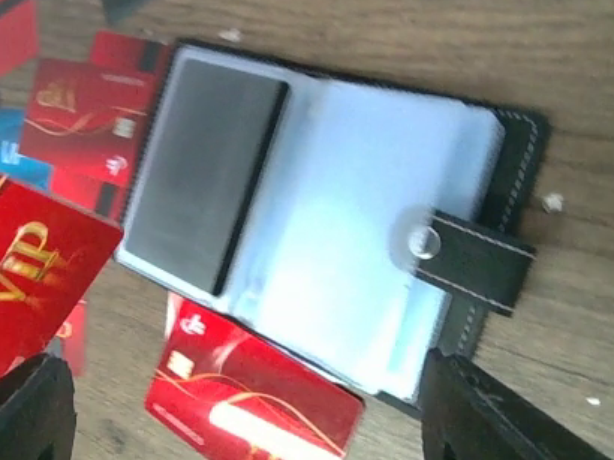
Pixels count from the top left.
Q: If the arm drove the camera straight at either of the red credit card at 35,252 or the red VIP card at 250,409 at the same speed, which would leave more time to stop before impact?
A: The red VIP card
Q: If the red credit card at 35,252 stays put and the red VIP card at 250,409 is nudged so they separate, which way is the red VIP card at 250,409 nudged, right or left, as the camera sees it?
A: Right
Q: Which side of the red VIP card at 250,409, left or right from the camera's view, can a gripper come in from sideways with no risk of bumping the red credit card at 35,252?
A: Right
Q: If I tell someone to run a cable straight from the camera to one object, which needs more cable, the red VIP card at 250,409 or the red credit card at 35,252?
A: The red VIP card
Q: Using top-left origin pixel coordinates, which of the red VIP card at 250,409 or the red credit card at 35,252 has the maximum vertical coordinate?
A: The red VIP card
